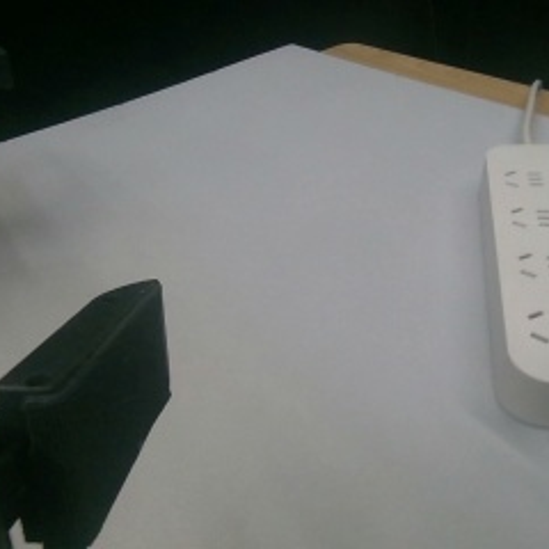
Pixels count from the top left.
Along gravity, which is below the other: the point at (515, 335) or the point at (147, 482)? The point at (147, 482)
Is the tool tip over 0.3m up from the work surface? No
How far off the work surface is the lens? About 0.198m
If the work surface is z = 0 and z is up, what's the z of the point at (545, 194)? About 0.032m
